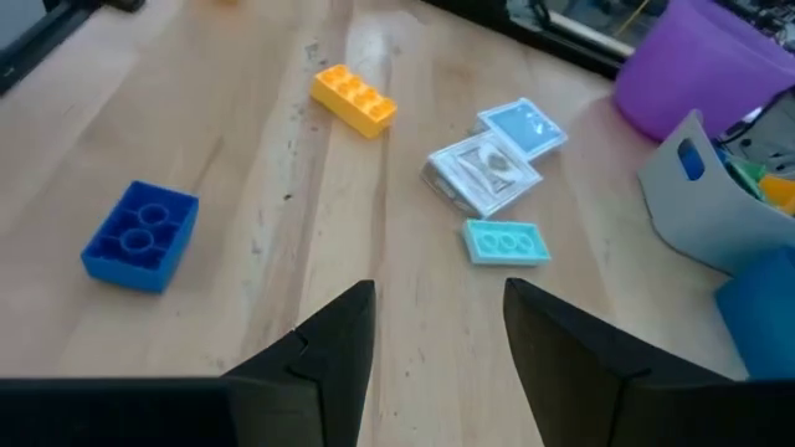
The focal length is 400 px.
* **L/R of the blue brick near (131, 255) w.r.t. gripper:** Left.
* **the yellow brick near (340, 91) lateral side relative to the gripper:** Left.
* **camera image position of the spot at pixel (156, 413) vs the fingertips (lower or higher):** Lower.
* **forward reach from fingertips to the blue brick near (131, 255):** 6.7 centimeters.
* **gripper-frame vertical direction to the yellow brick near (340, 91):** Up.
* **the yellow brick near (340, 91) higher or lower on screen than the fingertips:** Higher.
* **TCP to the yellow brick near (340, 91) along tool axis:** 23.2 centimeters.
